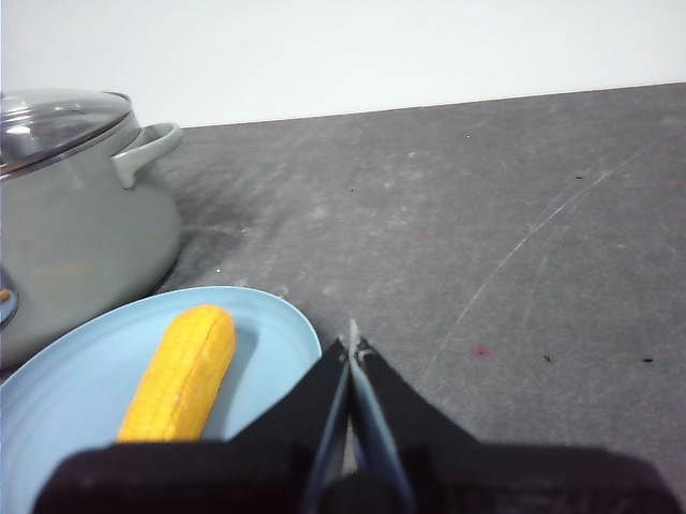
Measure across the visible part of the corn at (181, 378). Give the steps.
Actual size: about 4.2 cm
Opposite edges: (148, 365), (217, 394)
Size in the image = sqrt((217 - 148)^2 + (394 - 365)^2) = 75 px
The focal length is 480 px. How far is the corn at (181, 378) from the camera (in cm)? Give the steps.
Distance from the camera = focal length * actual size / size in the image = 480 * 4.2 / 75 = 26.9 cm
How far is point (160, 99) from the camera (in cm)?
81.2
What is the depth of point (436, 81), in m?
0.705
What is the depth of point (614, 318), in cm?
29.8
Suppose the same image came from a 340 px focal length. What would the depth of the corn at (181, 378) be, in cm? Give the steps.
Distance from the camera = focal length * actual size / size in the image = 340 * 4.2 / 75 = 19.0 cm
